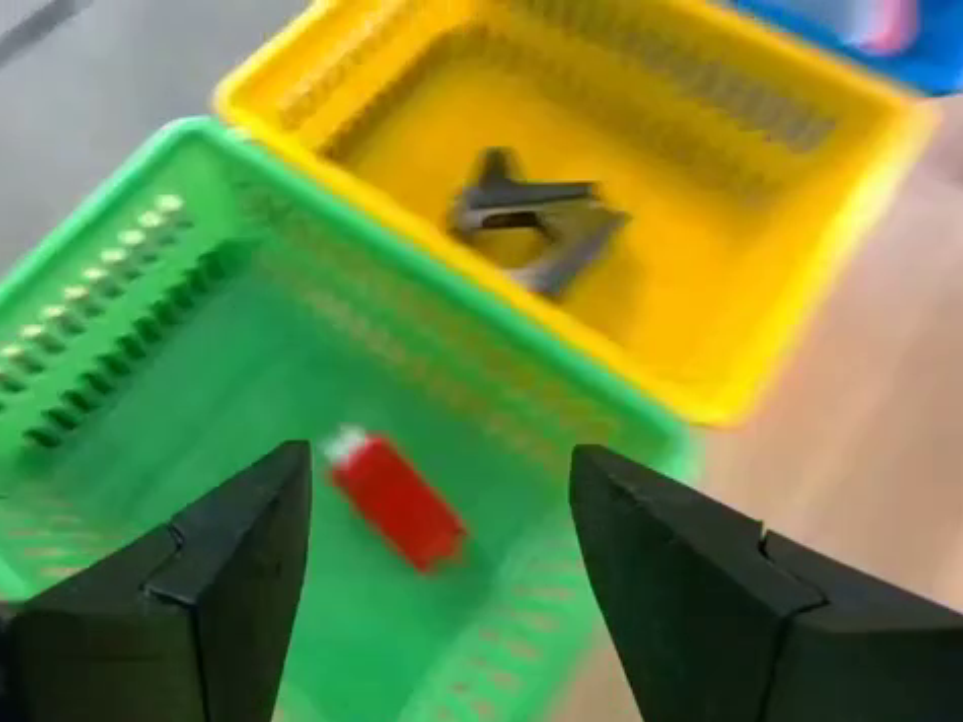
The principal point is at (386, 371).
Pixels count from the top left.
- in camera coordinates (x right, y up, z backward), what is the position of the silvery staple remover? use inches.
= 1.8, 1.9, -7.9
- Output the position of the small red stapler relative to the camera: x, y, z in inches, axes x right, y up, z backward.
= 0.1, -1.3, -6.7
